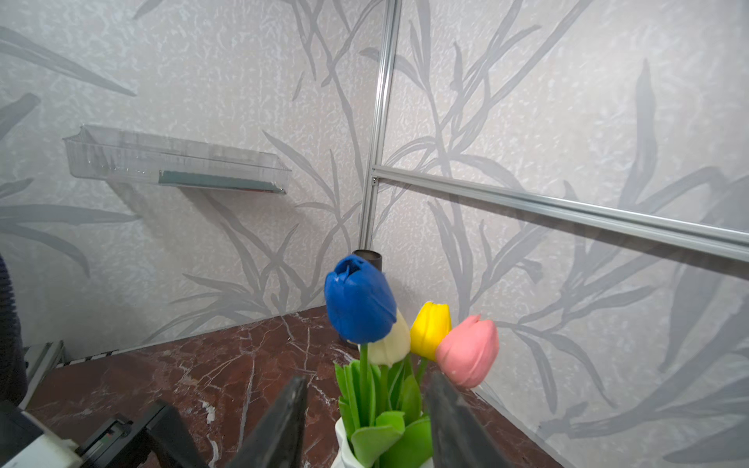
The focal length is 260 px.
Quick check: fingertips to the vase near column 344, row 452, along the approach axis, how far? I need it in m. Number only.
0.032
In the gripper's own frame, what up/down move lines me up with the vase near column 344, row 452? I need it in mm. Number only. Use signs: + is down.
107
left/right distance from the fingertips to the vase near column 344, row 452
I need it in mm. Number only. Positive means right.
-12
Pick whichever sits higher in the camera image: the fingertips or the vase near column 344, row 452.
the fingertips
